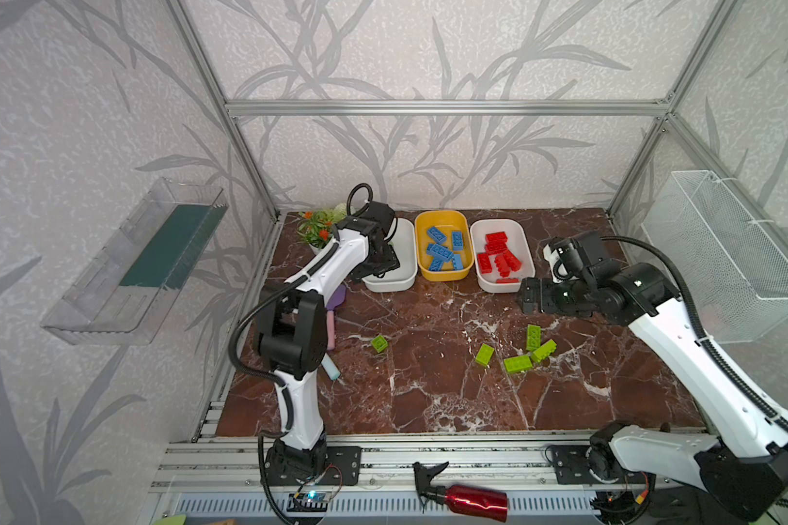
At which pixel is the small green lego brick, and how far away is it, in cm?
(485, 353), 90.1 cm
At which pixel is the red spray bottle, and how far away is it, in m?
(456, 498), 0.680 m
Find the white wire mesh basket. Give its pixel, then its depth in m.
(760, 295), 0.598 m
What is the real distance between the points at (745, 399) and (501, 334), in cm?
57.3
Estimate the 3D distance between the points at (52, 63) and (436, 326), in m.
0.88
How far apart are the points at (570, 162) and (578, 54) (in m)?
0.34
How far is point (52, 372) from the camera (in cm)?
54.4
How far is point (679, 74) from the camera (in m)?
0.91
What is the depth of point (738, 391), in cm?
40.6
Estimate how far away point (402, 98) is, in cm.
96.4
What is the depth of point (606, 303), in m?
0.49
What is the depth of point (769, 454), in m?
0.38
